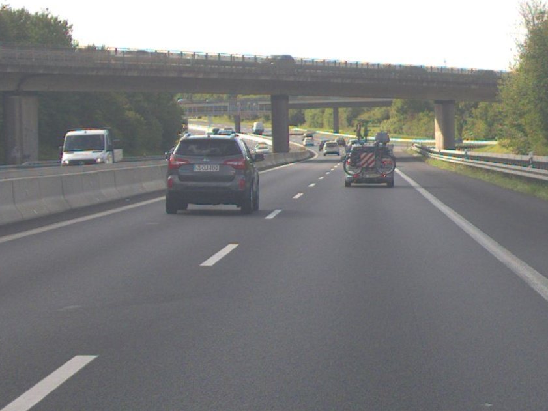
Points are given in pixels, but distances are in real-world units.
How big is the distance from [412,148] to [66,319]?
59735 millimetres

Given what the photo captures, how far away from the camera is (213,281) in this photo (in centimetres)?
2445

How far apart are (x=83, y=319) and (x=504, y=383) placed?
19.4ft

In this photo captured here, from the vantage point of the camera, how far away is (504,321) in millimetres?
18902

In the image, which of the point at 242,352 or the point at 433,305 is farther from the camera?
the point at 433,305

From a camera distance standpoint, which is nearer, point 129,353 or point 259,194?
point 129,353

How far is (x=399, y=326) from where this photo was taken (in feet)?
60.9

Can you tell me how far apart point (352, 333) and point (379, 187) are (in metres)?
60.5

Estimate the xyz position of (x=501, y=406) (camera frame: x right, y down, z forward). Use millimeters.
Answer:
(1320, 1158, 12946)

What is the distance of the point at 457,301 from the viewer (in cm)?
2128

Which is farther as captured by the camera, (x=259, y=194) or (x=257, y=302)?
(x=259, y=194)

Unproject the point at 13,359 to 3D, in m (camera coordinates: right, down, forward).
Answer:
(-1.82, 1.07, 15.76)

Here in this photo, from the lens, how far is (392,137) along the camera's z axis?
79.8m

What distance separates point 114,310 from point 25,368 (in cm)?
503

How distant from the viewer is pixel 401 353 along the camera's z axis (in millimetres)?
16240

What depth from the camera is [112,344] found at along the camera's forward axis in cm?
1689

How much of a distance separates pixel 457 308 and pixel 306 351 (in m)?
4.04

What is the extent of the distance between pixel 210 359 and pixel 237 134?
30.9m

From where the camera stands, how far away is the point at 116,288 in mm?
23150

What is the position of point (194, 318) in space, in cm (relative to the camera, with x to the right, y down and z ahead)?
(-68, 96, 1927)

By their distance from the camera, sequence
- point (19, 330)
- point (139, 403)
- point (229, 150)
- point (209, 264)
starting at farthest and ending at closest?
point (229, 150) > point (209, 264) > point (19, 330) > point (139, 403)

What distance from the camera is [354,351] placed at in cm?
1641

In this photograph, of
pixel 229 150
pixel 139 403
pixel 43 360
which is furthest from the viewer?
pixel 229 150
